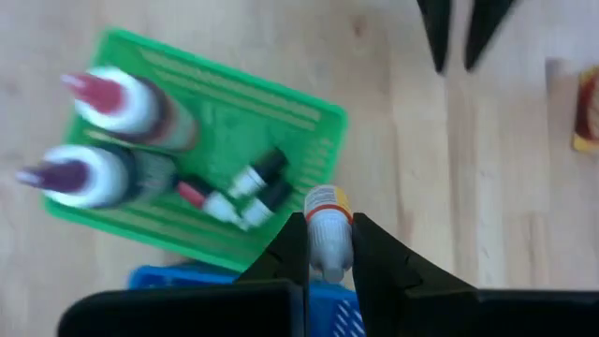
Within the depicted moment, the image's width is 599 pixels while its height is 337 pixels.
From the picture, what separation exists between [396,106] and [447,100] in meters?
0.045

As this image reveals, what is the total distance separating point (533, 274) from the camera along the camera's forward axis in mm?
259

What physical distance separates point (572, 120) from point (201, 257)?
322 millimetres

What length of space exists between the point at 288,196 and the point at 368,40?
14.1cm

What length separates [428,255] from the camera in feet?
0.817

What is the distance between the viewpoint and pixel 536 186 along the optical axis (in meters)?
0.260

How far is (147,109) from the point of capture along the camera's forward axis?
5.52 inches

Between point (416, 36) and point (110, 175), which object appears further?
point (416, 36)

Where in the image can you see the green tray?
(309, 122)

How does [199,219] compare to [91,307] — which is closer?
[91,307]

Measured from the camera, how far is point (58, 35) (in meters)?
0.220

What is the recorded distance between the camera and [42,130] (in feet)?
0.716

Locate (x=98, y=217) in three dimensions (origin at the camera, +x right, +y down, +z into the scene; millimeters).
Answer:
(-115, 26, 170)

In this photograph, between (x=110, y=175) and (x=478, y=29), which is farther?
(x=478, y=29)

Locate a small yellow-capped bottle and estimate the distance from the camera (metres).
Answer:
[327, 225], 0.094 metres

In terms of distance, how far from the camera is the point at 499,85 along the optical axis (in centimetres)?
25.7

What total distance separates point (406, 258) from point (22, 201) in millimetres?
269

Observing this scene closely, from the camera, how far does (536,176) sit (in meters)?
0.260

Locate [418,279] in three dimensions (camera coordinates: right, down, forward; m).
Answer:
(0.024, 0.022, 0.061)
